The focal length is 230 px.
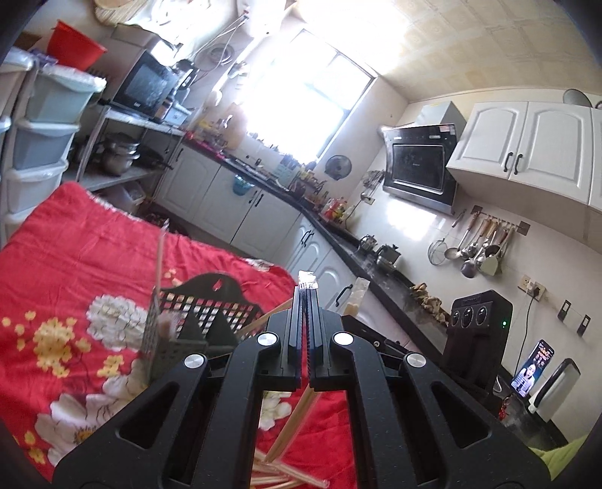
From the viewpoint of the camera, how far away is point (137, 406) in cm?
3.8

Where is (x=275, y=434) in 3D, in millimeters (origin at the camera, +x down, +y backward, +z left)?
(292, -255, 38)

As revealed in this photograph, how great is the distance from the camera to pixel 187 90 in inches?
57.47

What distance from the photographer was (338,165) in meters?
2.535

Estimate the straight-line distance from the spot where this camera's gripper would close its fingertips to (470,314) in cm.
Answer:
17.1

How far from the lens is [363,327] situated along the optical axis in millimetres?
181

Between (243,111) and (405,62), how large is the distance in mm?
1860

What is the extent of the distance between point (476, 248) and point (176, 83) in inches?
78.91

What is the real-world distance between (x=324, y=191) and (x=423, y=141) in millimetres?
1339

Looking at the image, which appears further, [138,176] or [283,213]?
[283,213]

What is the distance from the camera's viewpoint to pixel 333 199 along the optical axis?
241.8 cm

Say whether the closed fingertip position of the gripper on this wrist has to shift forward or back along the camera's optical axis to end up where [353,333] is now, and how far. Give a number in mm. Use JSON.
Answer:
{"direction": "forward", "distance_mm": 49}

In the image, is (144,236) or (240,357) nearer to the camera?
(240,357)

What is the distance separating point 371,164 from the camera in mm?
2613

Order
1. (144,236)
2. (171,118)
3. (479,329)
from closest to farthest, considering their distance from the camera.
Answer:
(479,329), (144,236), (171,118)

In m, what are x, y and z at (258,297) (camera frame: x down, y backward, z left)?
(0.151, -0.591, 0.110)

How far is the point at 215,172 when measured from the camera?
1809 millimetres

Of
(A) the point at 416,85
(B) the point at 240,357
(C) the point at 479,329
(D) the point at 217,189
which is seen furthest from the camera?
(A) the point at 416,85

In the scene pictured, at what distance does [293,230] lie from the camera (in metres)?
2.038

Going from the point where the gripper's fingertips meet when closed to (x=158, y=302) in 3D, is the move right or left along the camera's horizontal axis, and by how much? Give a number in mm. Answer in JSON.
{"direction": "left", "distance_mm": 163}

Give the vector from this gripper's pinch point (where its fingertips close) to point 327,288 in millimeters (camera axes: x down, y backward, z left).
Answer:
(217, -1046, -138)

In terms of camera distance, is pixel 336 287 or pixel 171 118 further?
pixel 171 118

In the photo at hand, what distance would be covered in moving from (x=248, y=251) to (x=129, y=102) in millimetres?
1651

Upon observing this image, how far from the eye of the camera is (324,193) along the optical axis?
2555 millimetres

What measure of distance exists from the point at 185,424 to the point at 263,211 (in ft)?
6.627

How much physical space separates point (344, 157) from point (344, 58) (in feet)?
4.607

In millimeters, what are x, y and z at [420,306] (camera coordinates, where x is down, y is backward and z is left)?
(331, -1019, -599)
